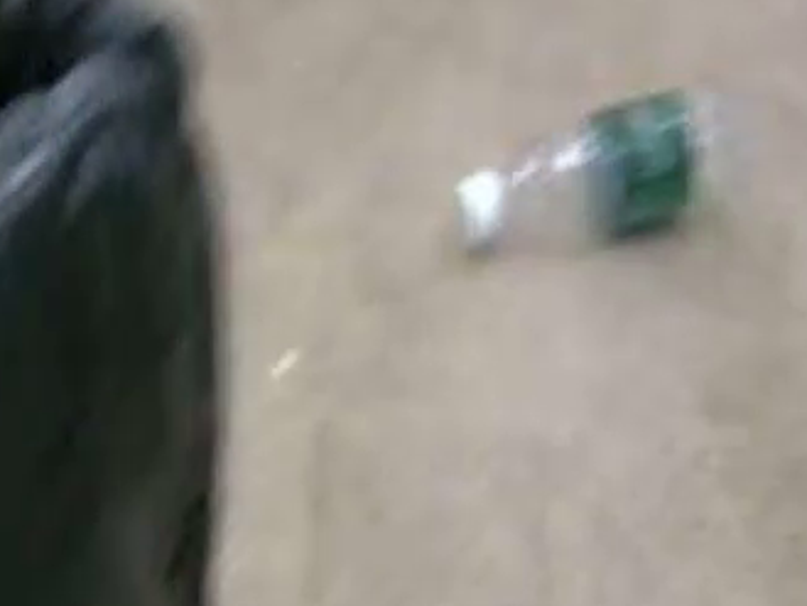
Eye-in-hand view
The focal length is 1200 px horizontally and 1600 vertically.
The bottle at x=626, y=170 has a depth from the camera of 75.4 centimetres.
